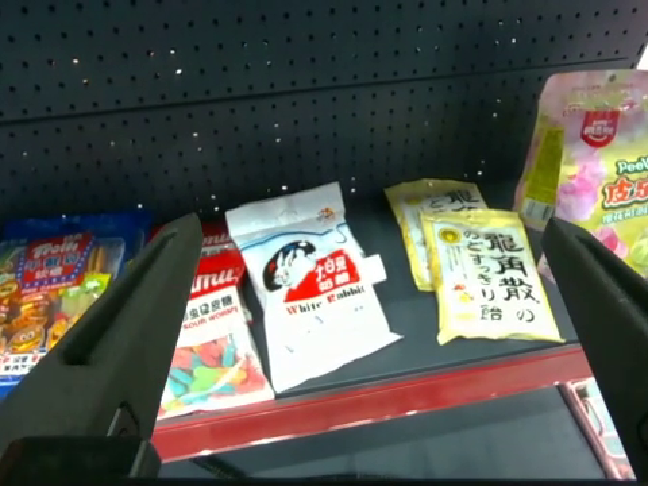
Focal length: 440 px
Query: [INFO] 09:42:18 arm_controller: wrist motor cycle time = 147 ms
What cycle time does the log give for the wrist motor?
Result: 147 ms
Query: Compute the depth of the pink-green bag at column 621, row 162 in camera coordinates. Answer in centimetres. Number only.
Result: 43.3
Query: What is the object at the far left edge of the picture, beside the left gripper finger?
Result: It is a blue packet of gummy candy with colourful sweets on its front.
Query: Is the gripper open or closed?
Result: Open
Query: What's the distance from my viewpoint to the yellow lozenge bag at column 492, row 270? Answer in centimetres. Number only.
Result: 50.7
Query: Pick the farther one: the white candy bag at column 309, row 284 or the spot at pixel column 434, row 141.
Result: spot at pixel column 434, row 141
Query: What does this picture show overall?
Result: Several packets of sweets sit on a dark store shelf with a red front edge, seen between the two fingers of a gripper.
